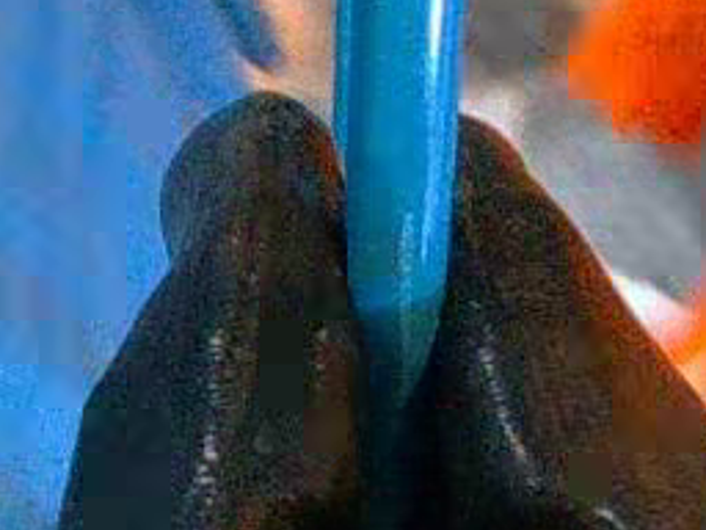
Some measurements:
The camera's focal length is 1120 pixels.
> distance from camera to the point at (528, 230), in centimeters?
about 7.6 cm
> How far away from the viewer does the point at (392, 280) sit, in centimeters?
about 7.1 cm
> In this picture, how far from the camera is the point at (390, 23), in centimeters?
about 6.8 cm
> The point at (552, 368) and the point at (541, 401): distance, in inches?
about 0.1 in
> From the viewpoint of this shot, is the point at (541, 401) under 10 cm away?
yes
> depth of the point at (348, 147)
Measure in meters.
about 0.069 m
